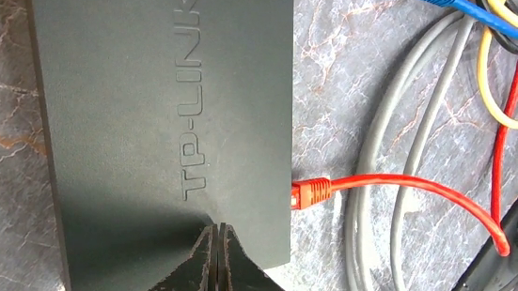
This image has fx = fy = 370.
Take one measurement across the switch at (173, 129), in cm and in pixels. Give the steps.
Physical span ≈ 9.8 cm
Opposite edges: (44, 129), (291, 129)
Span in the image = 291 - 44 = 247 px
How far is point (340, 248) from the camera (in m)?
0.234
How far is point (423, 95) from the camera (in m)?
0.246
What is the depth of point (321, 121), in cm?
20.6
